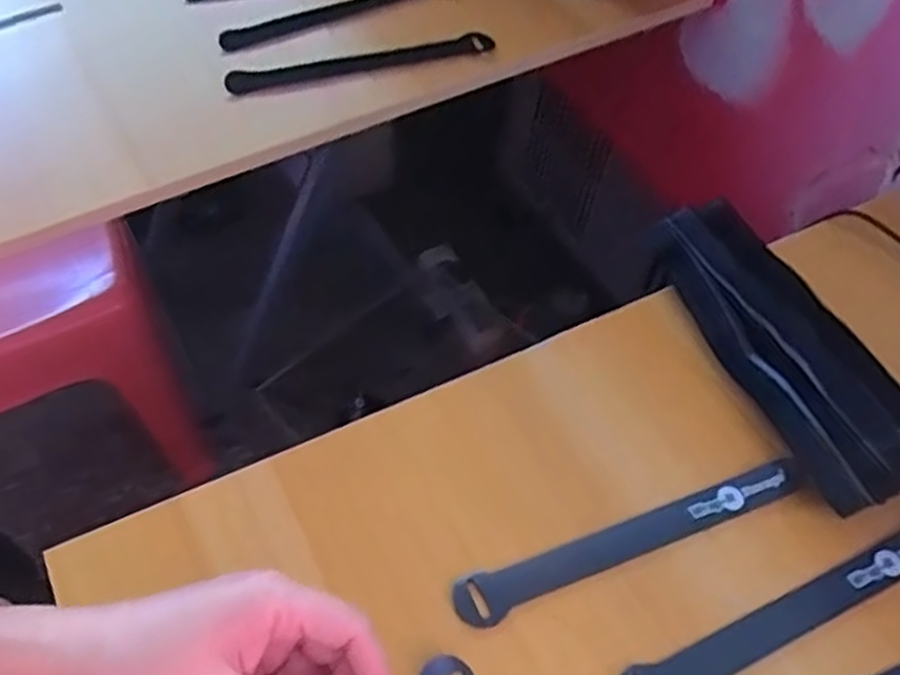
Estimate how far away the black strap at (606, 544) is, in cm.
38.3
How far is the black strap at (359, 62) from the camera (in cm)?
54.7
